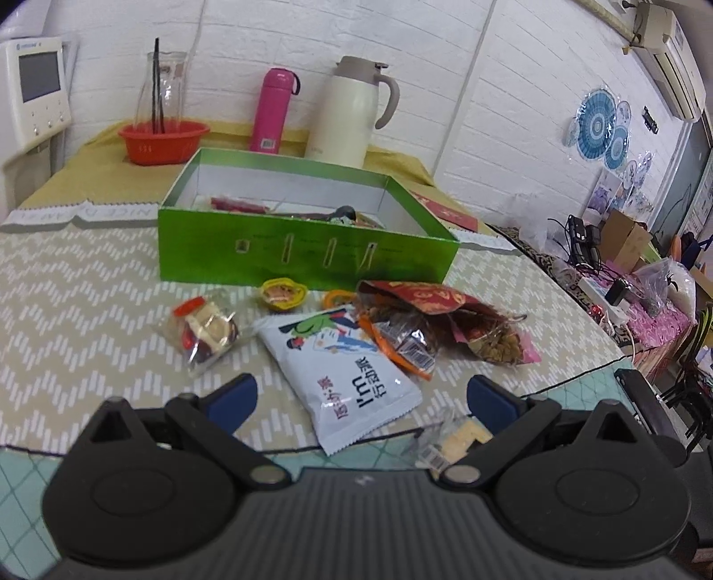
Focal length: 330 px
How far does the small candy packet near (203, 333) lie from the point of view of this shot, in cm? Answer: 19.1 centimeters.
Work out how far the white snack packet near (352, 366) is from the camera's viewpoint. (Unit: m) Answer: 0.209 meters.
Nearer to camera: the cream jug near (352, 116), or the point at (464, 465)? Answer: The point at (464, 465).
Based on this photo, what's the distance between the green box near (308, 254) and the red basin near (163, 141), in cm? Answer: 39.7 centimeters.
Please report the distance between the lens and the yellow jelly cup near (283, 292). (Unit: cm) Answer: 26.3 centimeters.
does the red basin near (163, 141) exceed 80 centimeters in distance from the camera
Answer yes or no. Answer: No.
